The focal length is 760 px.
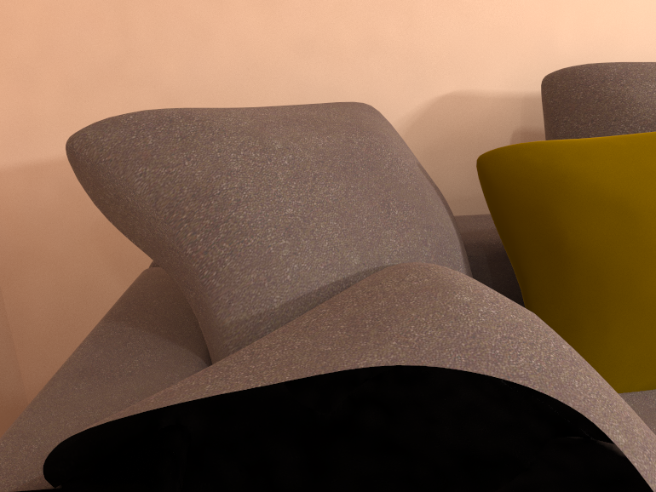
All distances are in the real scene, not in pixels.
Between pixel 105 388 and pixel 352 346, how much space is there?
15.9 inches

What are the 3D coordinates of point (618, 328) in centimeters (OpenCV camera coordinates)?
(51, 14, 130)

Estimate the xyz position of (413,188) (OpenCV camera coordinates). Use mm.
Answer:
(158, -106, 1393)

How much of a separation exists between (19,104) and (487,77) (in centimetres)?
122

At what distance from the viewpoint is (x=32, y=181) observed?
2083 mm

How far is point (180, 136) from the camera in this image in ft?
3.97

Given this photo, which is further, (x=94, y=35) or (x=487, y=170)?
(x=94, y=35)

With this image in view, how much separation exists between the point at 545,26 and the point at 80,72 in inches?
46.8

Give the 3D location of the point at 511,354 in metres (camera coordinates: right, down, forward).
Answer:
(0.22, 0.13, 0.89)

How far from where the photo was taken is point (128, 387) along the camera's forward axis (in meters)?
1.09

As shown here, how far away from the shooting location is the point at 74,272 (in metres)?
2.16

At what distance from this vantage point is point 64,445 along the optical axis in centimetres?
88

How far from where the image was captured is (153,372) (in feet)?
3.71

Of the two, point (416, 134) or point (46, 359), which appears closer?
point (416, 134)

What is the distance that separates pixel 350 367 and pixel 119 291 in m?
1.44

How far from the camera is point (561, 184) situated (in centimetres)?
135

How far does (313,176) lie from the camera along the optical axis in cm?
125

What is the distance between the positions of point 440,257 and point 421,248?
58 mm

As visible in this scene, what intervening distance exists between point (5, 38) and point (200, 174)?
1095 mm

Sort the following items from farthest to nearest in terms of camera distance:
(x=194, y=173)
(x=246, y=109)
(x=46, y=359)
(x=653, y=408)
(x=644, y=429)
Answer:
(x=46, y=359), (x=246, y=109), (x=653, y=408), (x=194, y=173), (x=644, y=429)

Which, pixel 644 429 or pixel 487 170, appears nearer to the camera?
pixel 644 429

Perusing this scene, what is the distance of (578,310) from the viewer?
134cm

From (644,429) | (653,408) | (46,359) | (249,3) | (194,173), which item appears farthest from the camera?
(46,359)
